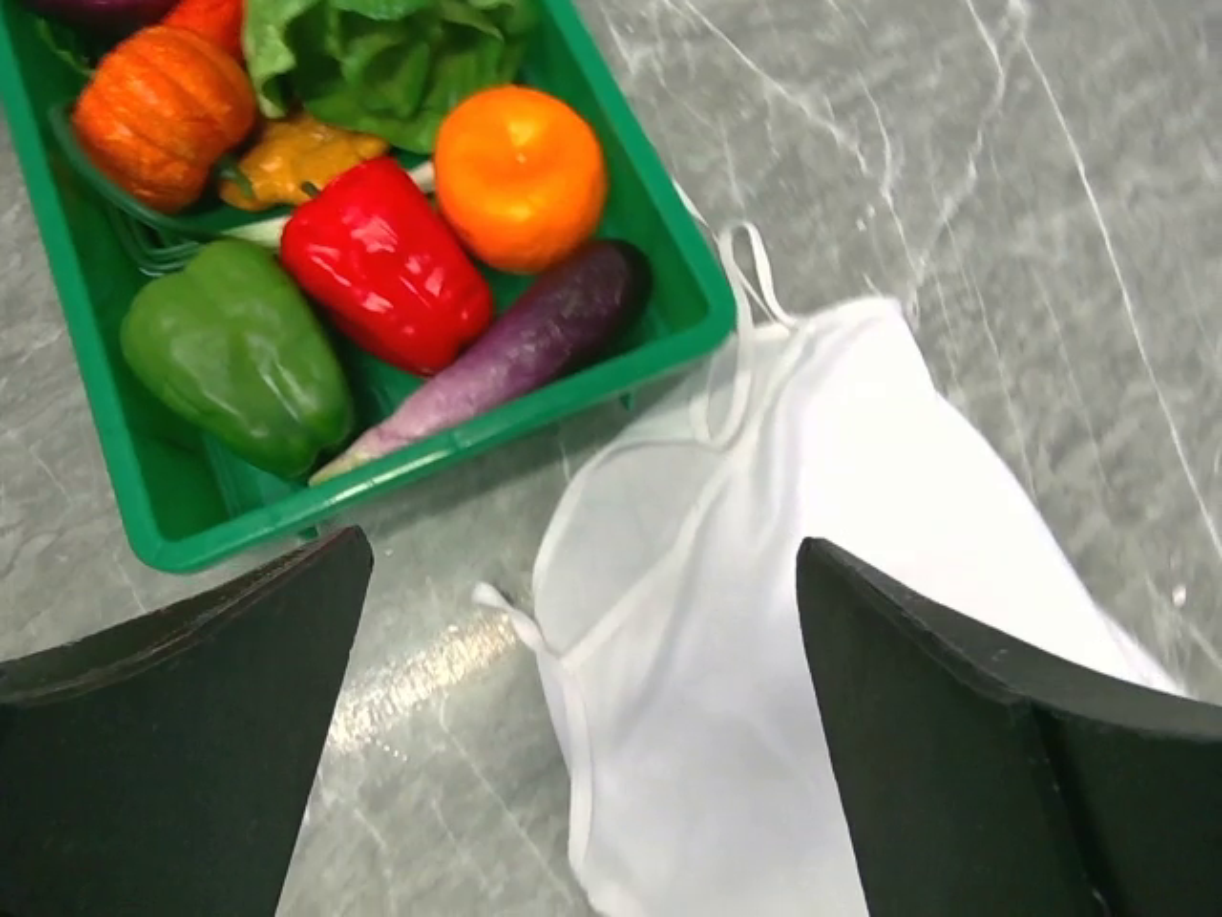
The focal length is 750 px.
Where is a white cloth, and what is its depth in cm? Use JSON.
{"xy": [663, 635], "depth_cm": 32.5}
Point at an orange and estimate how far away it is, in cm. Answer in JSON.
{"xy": [520, 167], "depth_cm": 31.6}
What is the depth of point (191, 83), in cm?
31.3
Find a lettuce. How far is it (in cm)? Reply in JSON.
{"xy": [384, 67], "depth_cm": 33.3}
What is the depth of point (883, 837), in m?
0.101
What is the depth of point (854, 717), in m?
0.113
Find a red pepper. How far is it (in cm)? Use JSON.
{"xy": [367, 247], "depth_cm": 29.7}
